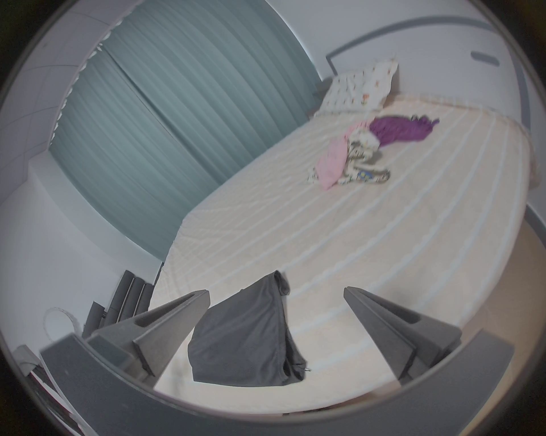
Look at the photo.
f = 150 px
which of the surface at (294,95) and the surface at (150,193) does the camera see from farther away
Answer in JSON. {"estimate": "surface at (150,193)"}
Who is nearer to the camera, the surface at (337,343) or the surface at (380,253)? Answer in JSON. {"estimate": "surface at (337,343)"}
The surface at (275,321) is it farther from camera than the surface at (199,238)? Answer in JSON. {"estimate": false}
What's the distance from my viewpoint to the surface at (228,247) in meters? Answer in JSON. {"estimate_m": 0.570}
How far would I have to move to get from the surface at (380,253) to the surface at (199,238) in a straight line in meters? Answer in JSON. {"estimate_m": 0.847}
